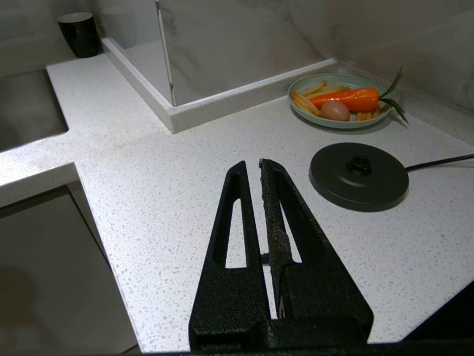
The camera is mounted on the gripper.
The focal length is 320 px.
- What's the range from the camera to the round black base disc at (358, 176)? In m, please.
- 0.452 m
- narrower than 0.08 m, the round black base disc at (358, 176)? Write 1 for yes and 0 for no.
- 0
